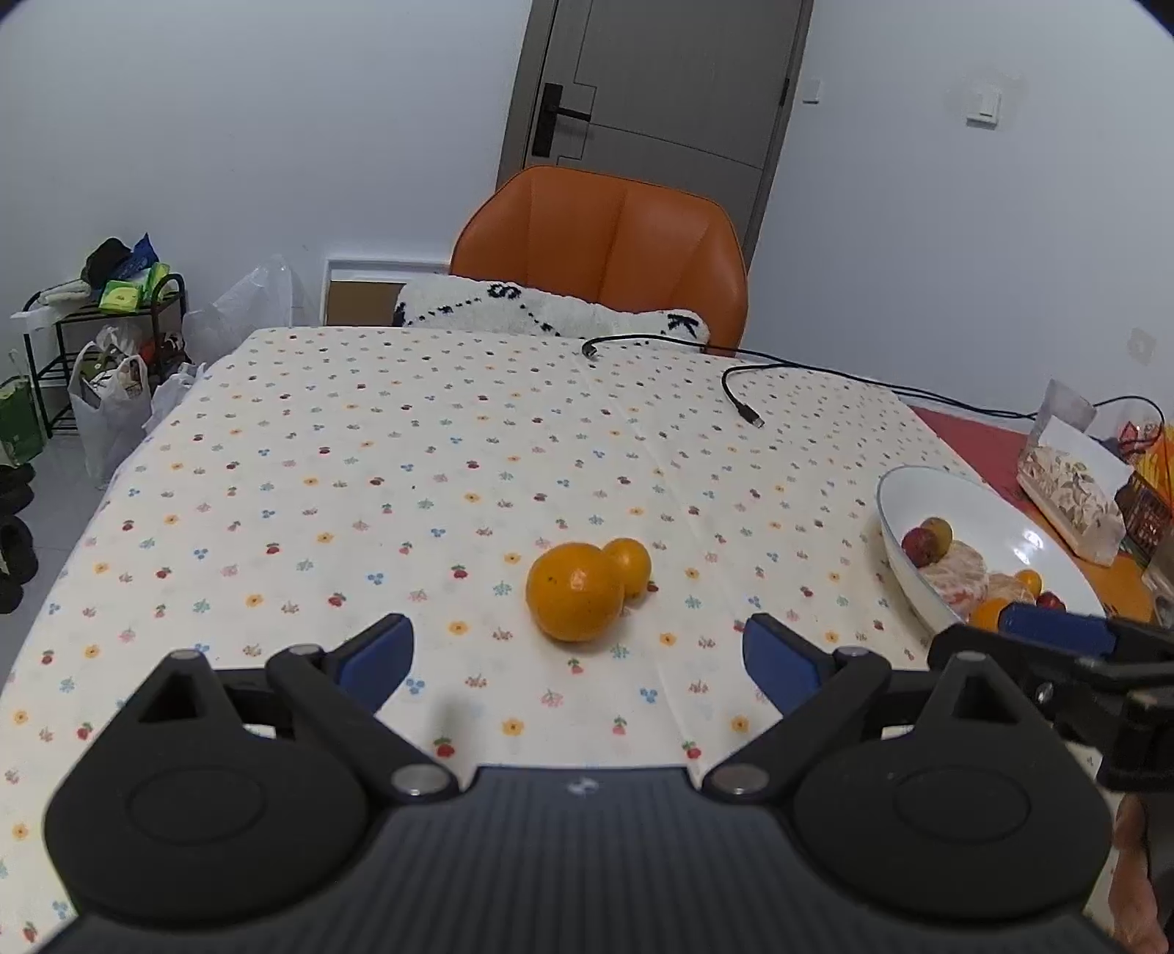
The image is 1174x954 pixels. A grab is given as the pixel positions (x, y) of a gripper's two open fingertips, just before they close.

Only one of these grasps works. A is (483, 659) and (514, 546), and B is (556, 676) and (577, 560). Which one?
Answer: B

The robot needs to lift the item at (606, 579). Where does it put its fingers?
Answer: [[508, 612], [627, 611]]

